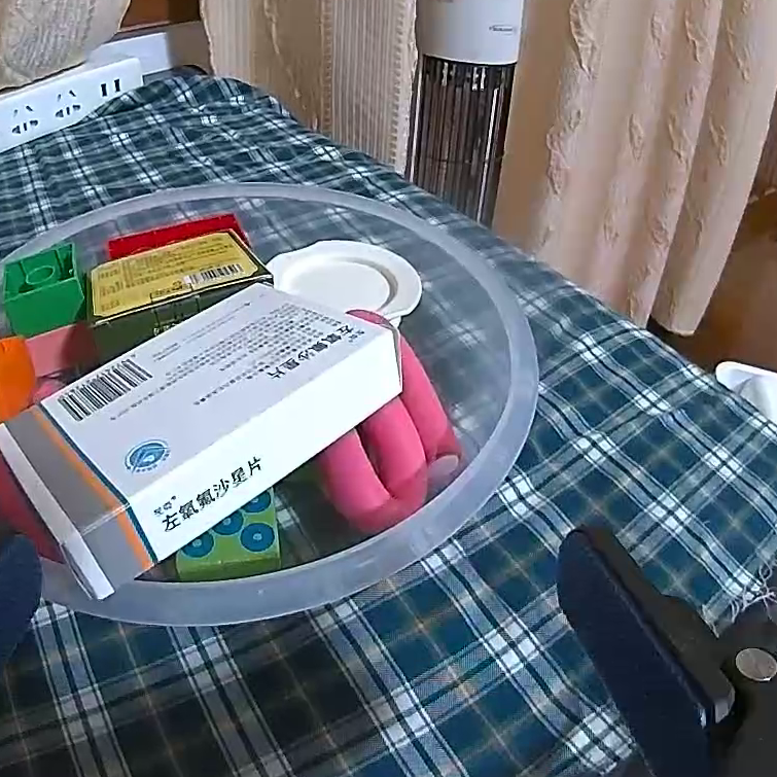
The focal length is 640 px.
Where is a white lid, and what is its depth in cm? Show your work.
Location: (346, 282)
Opposite edges: (273, 258), (422, 293)
Apparent size = sqrt((422 - 273)**2 + (293 - 258)**2) = 153 px
True size ~ 6.6 cm
Depth = focal length * true size / apparent size = 640 * 6.6 / 153 = 27.6 cm
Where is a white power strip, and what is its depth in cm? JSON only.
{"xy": [40, 117], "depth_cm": 47.5}
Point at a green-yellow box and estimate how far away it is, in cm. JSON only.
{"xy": [174, 282], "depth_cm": 22.1}
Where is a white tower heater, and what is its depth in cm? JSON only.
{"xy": [469, 86], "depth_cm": 60.5}
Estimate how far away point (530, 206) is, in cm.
88.8
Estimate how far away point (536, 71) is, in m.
0.777
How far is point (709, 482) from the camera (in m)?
0.191
